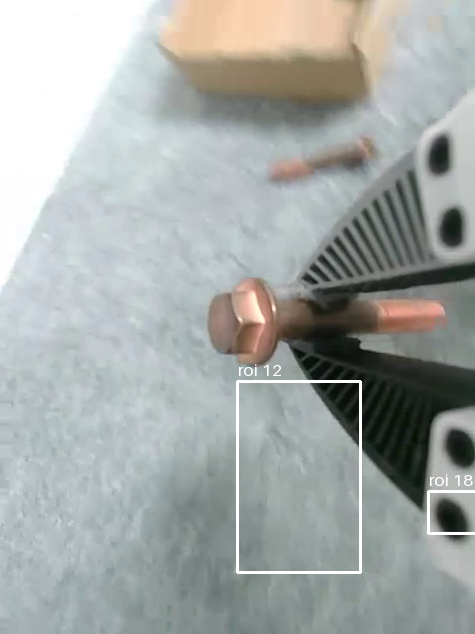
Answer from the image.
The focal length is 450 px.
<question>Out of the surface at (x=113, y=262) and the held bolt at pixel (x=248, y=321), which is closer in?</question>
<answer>the held bolt at pixel (x=248, y=321)</answer>
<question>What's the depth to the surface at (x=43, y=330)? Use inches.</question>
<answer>approximately 15.4 inches</answer>
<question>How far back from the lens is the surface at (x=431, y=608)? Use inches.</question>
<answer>approximately 9.1 inches</answer>
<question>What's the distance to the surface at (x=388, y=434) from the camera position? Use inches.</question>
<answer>approximately 3.7 inches</answer>
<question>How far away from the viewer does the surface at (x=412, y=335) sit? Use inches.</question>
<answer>approximately 10.5 inches</answer>
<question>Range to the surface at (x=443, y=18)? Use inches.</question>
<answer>approximately 11.9 inches</answer>
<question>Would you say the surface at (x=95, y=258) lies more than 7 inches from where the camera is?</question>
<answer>yes</answer>
